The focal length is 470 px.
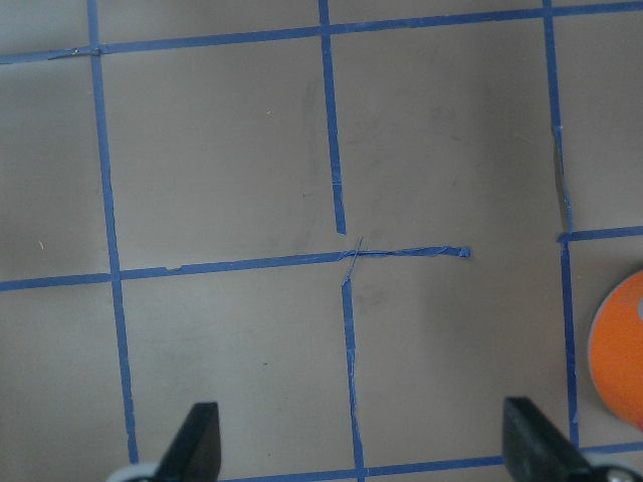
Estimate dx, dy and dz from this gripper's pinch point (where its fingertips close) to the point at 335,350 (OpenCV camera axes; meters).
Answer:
(0.001, 0.059, 0.341)

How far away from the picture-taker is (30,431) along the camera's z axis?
1.650ft

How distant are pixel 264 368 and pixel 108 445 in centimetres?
19.1

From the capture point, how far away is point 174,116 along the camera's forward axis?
1.608 feet

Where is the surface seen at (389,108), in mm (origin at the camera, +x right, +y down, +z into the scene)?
(70, -141, 491)

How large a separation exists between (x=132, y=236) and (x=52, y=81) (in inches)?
7.16

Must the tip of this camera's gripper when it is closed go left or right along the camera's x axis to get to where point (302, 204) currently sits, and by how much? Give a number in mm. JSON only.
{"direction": "left", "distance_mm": 33}

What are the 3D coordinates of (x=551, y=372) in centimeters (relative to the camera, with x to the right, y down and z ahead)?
(24.7, 14.0, 50.4)

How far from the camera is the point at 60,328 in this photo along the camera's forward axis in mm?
499

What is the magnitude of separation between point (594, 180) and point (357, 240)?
0.261 m

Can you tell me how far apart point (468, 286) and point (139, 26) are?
1.452ft

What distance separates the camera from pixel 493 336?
0.502 meters

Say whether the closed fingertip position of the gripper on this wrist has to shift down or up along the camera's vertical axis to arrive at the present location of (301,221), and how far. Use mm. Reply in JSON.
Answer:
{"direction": "up", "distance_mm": 80}

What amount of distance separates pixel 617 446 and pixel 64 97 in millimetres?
703

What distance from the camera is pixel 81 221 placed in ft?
1.621

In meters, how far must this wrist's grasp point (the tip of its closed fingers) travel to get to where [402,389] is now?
0.365

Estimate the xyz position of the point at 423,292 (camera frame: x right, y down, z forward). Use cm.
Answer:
(10.8, 5.4, 50.0)

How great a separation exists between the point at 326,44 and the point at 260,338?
319mm

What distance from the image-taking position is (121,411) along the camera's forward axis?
50.3cm

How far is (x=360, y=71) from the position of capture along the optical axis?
1.605 feet

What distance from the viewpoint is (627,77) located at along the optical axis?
0.491 m

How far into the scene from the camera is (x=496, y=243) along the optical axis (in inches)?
19.61
